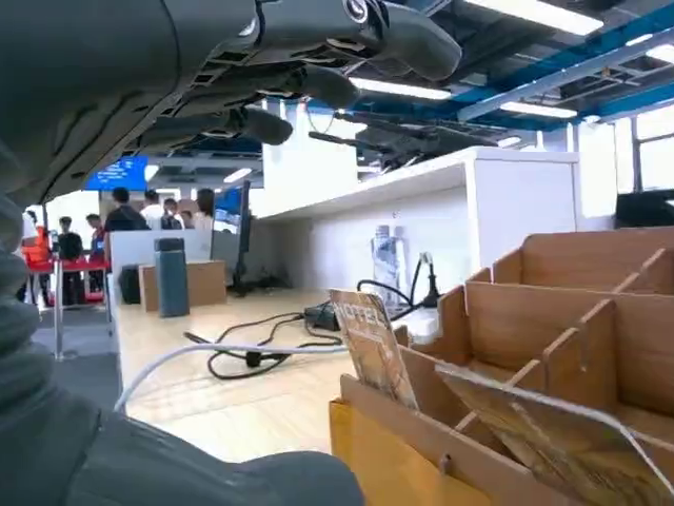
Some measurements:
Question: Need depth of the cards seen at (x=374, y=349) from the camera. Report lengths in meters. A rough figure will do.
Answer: 0.20 m

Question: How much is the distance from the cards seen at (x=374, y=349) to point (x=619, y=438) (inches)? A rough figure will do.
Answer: 5 in

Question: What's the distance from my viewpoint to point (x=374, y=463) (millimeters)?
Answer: 211 mm

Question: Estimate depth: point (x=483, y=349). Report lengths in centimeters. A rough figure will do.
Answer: 27 cm

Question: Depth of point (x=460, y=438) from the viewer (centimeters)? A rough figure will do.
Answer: 16 cm

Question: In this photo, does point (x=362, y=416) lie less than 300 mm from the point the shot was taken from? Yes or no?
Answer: Yes

